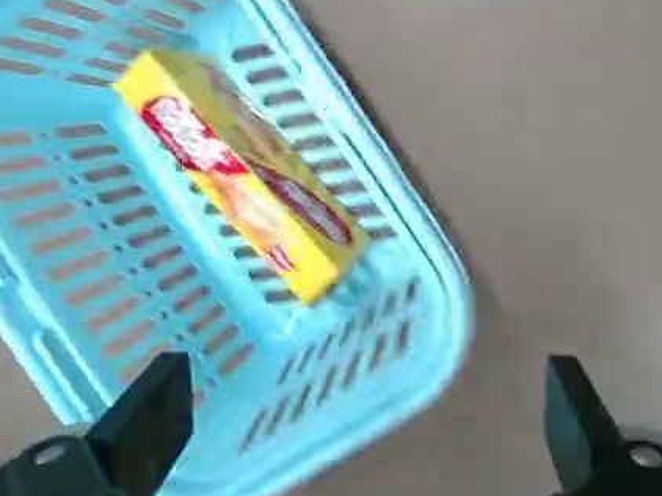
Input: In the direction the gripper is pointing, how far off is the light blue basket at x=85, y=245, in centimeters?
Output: 24.3 cm.
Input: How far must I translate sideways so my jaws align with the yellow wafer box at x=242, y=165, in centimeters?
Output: Left by 10.3 cm.
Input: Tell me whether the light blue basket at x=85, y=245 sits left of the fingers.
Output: Yep.
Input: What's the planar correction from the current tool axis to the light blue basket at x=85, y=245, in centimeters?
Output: Left by 20.9 cm, then down by 3.3 cm.
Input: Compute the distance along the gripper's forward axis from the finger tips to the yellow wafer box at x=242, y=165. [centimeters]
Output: 25.0 cm.
